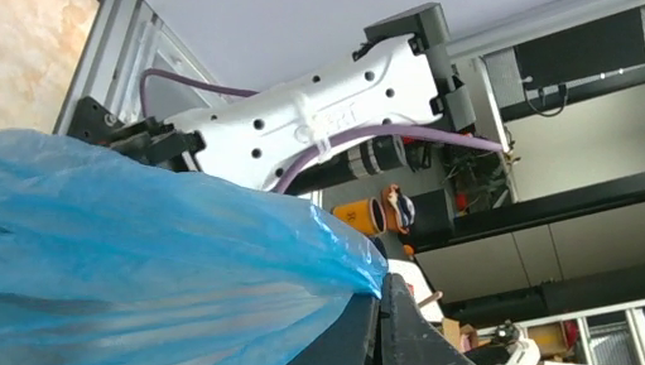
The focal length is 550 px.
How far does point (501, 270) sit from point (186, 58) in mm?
4208

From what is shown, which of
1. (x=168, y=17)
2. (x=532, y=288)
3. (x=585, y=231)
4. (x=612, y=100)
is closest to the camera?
(x=168, y=17)

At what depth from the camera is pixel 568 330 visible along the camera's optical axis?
385.5 cm

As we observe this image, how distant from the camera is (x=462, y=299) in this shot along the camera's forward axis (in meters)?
4.824

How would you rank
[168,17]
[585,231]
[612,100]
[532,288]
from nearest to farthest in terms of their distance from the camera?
[168,17], [585,231], [532,288], [612,100]

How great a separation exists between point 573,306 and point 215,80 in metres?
4.274

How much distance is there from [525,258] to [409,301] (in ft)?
15.441

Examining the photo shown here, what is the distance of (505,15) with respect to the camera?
31.88 inches

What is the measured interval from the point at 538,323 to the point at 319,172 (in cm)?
361.1

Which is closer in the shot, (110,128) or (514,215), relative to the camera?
(110,128)

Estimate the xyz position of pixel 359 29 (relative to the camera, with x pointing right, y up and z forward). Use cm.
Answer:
(5.8, 23.1, 84.1)

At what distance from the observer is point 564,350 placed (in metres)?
3.810

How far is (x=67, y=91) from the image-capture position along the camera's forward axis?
640mm

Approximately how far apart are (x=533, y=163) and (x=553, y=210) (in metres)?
1.194

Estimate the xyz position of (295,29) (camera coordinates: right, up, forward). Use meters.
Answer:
(-0.037, 0.229, 0.845)

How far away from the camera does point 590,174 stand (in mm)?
4960

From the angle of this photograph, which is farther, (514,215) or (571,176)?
(571,176)

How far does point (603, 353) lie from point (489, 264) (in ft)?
3.880

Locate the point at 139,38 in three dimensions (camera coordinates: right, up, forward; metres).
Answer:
(-0.244, 0.193, 0.778)

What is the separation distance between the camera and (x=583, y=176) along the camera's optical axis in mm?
4984

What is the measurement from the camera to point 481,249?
4.470 metres

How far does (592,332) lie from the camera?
378.2 centimetres

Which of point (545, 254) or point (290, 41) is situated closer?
point (290, 41)
